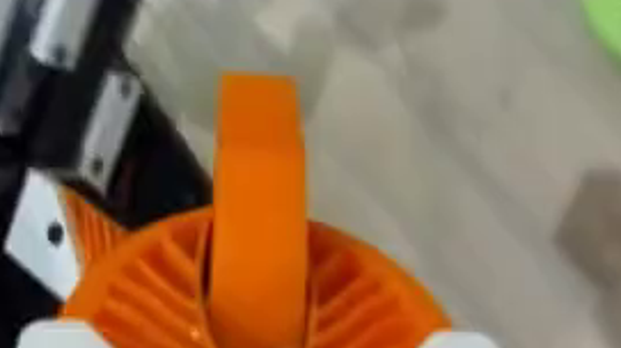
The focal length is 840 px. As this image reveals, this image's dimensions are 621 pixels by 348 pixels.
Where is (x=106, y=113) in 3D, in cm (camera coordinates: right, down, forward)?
(-9.3, -2.8, 37.8)

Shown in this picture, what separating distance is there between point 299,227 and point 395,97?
0.310 metres

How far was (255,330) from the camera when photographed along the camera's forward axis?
16.3 cm

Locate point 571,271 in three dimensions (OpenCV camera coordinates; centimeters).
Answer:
(12.5, 4.8, 41.5)

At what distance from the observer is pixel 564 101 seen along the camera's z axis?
42.1 centimetres

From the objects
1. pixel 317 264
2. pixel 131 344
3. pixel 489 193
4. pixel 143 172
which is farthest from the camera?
pixel 143 172

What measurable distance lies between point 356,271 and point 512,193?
0.276 m

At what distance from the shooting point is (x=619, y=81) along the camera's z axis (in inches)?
16.05

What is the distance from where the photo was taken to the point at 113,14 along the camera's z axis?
0.361 meters

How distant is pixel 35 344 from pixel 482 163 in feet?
1.081

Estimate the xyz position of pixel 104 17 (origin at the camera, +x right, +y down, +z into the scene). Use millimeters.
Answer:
(-89, -67, 358)

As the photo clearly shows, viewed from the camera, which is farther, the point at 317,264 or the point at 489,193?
the point at 489,193

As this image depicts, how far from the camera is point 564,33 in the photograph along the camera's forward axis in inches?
16.64

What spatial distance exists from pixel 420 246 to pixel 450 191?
0.112 feet

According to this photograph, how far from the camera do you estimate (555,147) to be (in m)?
0.422

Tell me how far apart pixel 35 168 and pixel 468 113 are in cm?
22.1

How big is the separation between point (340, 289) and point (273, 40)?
36.4 centimetres

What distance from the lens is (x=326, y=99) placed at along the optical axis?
19.49 inches

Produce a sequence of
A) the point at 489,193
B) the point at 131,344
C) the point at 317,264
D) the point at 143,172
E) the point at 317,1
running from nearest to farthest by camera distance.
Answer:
1. the point at 131,344
2. the point at 317,264
3. the point at 489,193
4. the point at 317,1
5. the point at 143,172

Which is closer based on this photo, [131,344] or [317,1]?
[131,344]

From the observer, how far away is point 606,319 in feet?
1.328

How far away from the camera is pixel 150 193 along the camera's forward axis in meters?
0.555
